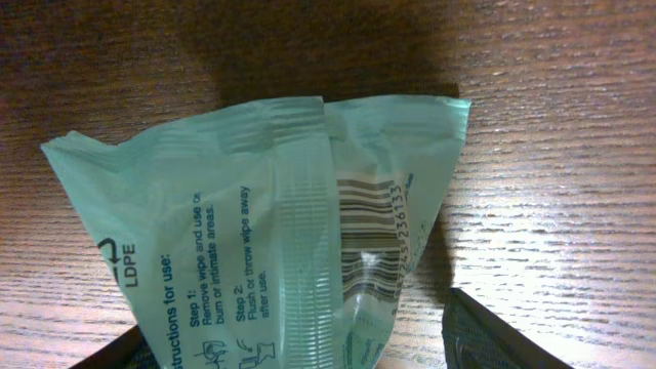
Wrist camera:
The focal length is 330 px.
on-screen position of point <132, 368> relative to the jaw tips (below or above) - Below
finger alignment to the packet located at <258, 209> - Left by 1 cm / up by 4 cm
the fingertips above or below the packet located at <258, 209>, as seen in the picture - Below
